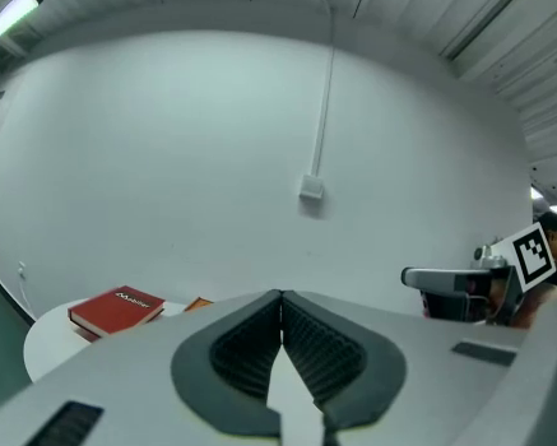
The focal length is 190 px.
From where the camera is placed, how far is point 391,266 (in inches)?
31.89

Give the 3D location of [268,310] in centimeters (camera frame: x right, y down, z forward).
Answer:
(-0.5, 4.8, 10.3)

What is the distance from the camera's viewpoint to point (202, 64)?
2.542ft

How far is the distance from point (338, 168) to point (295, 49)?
725 millimetres

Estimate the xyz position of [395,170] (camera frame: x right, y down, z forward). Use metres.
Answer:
(0.563, -0.241, 0.816)

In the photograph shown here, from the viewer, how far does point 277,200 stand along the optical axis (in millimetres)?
787

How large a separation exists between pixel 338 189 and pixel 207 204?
56.4cm

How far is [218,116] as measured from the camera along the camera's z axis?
2.551ft

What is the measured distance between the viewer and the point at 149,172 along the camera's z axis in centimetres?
76.0

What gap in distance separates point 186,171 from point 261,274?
0.548 meters

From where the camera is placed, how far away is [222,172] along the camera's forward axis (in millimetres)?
777

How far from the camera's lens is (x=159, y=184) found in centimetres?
76.3

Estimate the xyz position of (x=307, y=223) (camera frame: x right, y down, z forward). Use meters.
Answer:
(0.121, 0.004, 0.793)

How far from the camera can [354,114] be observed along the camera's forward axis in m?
0.809

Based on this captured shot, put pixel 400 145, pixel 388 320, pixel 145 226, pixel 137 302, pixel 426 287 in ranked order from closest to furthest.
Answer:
1. pixel 388 320
2. pixel 426 287
3. pixel 137 302
4. pixel 145 226
5. pixel 400 145

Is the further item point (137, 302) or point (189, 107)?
point (189, 107)

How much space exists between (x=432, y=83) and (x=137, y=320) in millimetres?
1830

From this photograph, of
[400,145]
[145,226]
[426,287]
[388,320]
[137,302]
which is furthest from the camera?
[400,145]

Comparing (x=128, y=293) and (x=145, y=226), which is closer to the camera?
(x=128, y=293)

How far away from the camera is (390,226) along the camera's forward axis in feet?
2.663

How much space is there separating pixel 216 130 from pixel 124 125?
1.732ft

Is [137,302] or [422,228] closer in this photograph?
[137,302]

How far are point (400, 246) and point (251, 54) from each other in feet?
4.045
